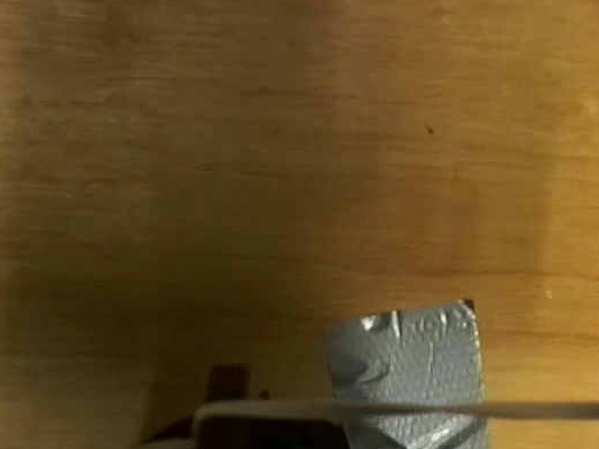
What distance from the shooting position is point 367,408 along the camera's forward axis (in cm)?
26.1

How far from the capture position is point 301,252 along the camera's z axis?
0.25m

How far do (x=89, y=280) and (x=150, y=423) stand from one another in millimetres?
47

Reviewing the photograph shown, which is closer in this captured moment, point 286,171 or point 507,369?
point 286,171

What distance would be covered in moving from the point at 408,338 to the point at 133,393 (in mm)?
86

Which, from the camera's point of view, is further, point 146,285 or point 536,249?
point 536,249

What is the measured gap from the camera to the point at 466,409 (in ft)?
0.88

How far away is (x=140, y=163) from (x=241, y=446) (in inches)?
5.12

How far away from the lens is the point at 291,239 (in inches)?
9.90

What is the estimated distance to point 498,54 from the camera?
0.26 m

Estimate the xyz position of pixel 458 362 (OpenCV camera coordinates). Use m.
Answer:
(0.051, 0.044, 0.266)

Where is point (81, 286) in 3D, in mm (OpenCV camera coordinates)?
(-63, 18, 241)

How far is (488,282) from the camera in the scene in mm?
265

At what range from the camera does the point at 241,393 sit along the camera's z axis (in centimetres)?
14.5

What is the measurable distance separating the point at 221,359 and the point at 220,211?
45mm

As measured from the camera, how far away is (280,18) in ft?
0.81

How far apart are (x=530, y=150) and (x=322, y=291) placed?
0.256ft

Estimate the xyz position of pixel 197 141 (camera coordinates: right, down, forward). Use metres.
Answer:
(-0.029, -0.024, 0.244)

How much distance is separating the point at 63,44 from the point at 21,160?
0.03 metres

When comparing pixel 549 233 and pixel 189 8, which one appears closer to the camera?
pixel 189 8

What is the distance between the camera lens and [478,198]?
26.2 centimetres
